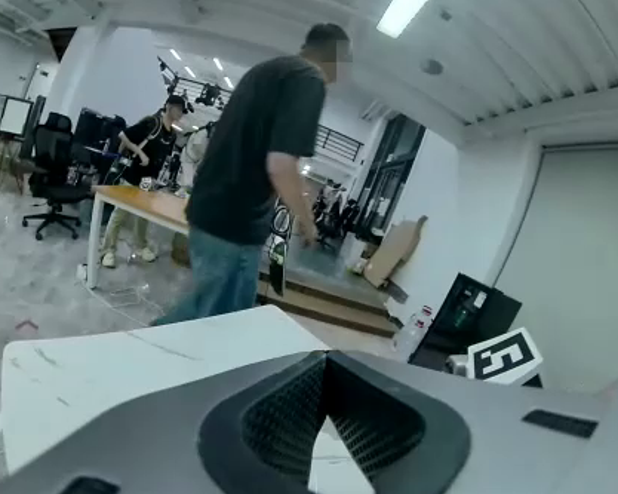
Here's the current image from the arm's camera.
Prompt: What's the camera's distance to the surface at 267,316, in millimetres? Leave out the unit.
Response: 695

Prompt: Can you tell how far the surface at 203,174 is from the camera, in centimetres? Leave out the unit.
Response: 69.9

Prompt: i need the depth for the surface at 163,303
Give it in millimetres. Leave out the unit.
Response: 1650

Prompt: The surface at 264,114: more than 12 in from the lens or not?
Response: yes

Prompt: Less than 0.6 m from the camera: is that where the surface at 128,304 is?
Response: no

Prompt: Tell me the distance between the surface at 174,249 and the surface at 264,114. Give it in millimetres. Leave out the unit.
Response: 2212

